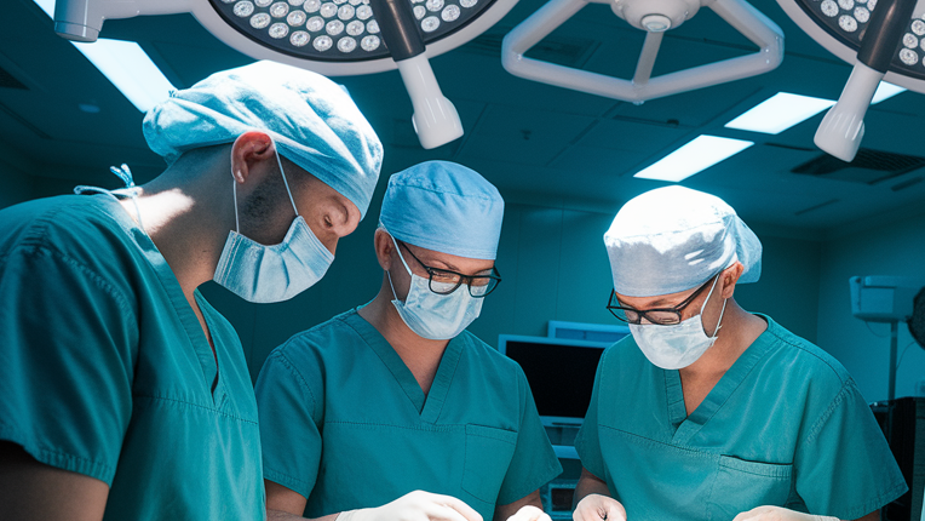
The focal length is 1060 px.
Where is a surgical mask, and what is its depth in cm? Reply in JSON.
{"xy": [273, 262], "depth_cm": 112.9}
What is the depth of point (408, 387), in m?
1.628
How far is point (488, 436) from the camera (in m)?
1.649
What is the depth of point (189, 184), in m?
1.076
